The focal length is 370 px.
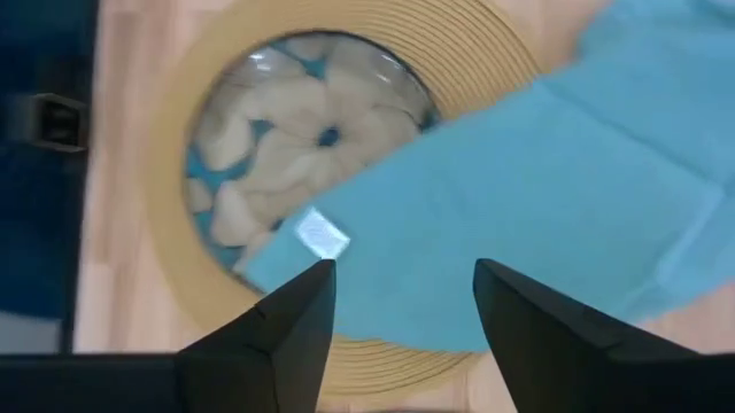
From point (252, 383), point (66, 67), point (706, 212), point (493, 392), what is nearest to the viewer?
point (252, 383)

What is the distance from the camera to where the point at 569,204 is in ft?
0.838

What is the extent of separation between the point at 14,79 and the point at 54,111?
0.091m

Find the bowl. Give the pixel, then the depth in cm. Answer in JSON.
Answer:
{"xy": [288, 127], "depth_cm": 30.7}

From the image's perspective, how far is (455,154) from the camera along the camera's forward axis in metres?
0.265

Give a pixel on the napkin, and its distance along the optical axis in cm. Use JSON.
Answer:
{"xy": [540, 195], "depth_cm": 26.0}

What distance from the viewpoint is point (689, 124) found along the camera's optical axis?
0.742ft

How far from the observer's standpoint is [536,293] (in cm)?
8.0

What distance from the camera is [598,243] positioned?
0.825 ft

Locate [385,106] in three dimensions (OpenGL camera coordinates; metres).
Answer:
(0.012, 0.081, -0.291)

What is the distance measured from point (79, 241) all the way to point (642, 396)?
43.4cm

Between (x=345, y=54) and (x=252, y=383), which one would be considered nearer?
(x=252, y=383)

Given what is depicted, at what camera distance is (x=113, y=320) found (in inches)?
13.35

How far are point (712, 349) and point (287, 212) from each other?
0.326m

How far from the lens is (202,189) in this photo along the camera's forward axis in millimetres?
307

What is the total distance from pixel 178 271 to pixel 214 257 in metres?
0.058

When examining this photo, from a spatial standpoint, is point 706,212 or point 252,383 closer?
point 252,383

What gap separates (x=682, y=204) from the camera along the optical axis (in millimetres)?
232

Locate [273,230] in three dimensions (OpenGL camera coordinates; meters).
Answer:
(-0.079, -0.016, -0.304)
